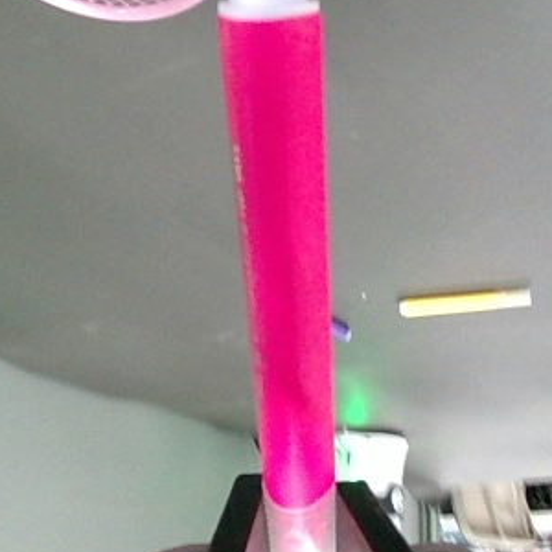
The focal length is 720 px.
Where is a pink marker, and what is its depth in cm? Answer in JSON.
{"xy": [269, 19], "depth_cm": 8.8}
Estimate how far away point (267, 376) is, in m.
0.13
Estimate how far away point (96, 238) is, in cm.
60.9
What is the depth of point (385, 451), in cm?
123.7
